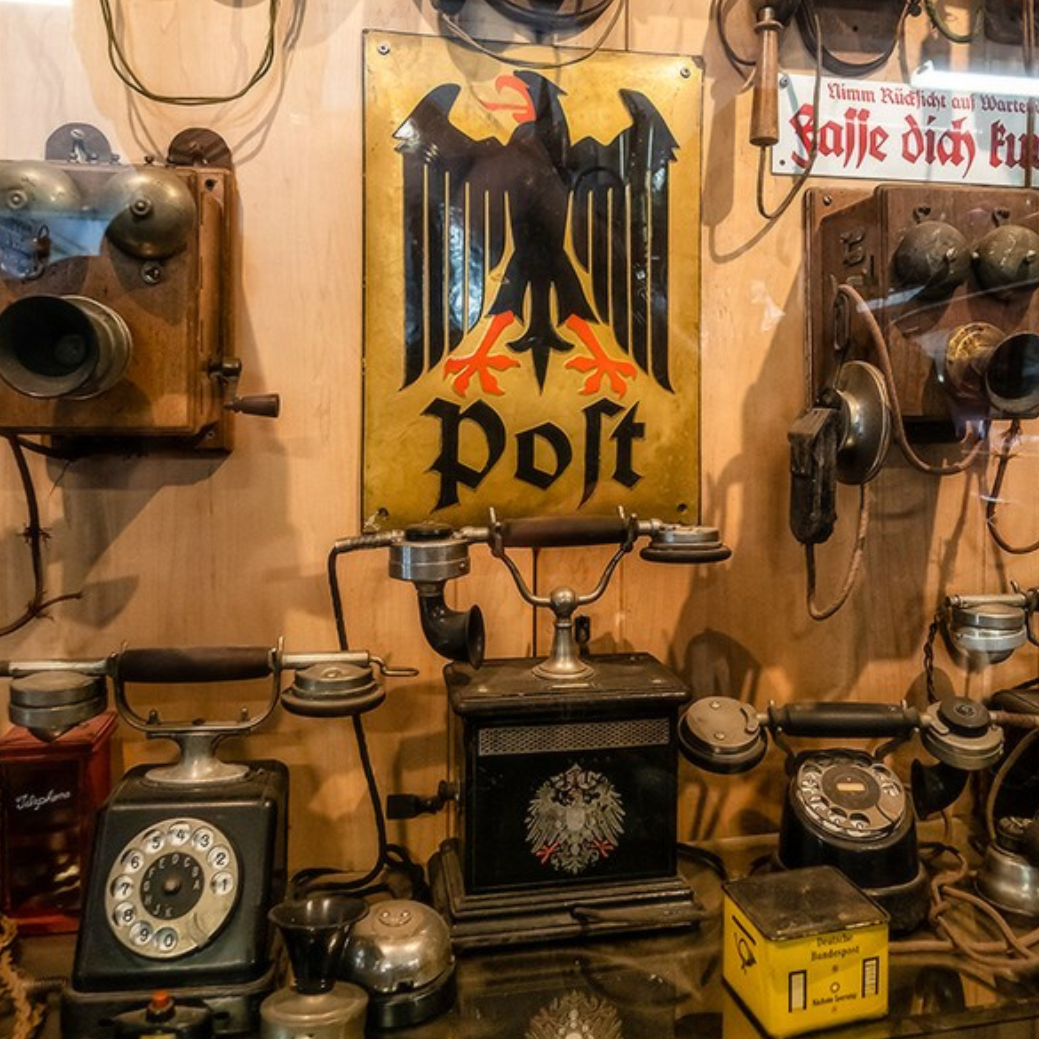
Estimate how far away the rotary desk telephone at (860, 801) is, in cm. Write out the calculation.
Edge pixels: (679, 748), (1003, 748)
Physical span parallel to the image plane: about 24.2 cm
Span in the image = 1003 - 679 = 324 px
Focal length: about 920 px
Depth = focal length * physical span / span in the image = 920 * 24.2 / 324 = 68.7 cm
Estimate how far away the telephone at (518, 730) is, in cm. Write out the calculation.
Edge pixels: (521, 518), (521, 946)
Physical span parallel to the image plane: about 31.0 cm
Span in the image = 946 - 518 = 428 px
Depth = focal length * physical span / span in the image = 920 * 31.0 / 428 = 66.6 cm
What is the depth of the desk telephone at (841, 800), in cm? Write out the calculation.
Edge pixels: (680, 753), (1003, 753)
Physical span parallel to the image plane: about 24.0 cm
Span in the image = 1003 - 680 = 323 px
Depth = focal length * physical span / span in the image = 920 * 24.0 / 323 = 68.4 cm
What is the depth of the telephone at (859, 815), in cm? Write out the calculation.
Edge pixels: (681, 754), (1003, 754)
Physical span parallel to the image plane: about 24.0 cm
Span in the image = 1003 - 681 = 322 px
Depth = focal length * physical span / span in the image = 920 * 24.0 / 322 = 68.6 cm
